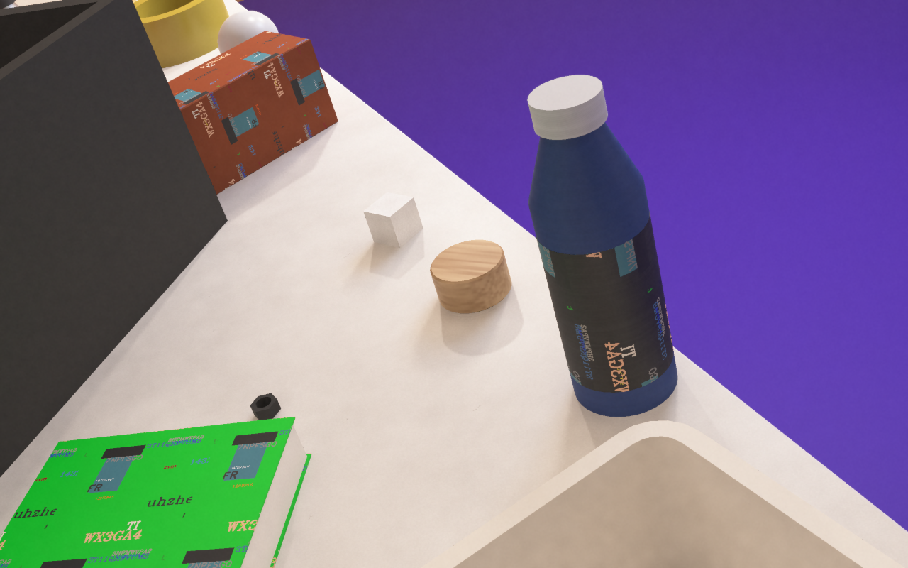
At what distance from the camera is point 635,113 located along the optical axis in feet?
6.90

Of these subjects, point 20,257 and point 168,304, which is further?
point 168,304

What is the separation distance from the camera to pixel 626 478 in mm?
367

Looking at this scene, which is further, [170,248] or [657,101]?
[657,101]

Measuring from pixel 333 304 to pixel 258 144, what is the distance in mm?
225

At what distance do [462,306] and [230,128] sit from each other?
0.29 m

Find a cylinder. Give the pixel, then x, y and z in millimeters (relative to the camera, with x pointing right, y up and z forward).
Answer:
(471, 276), at (9, 4, 566)

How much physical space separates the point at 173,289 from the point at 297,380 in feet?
0.52

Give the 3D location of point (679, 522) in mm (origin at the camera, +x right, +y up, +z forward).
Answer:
(82, -87, 385)

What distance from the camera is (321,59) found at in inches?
110.94

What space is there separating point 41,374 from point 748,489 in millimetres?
411

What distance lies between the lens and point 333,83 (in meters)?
0.91

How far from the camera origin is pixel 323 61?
9.192ft

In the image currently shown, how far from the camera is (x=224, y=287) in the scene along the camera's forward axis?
667 mm

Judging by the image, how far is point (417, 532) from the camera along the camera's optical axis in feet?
1.49

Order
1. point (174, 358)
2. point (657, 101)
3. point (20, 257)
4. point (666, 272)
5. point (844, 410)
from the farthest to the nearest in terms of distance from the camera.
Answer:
1. point (657, 101)
2. point (666, 272)
3. point (844, 410)
4. point (174, 358)
5. point (20, 257)

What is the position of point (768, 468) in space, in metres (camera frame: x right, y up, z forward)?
(0.129, -0.076, 0.433)

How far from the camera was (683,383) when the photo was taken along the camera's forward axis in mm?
488
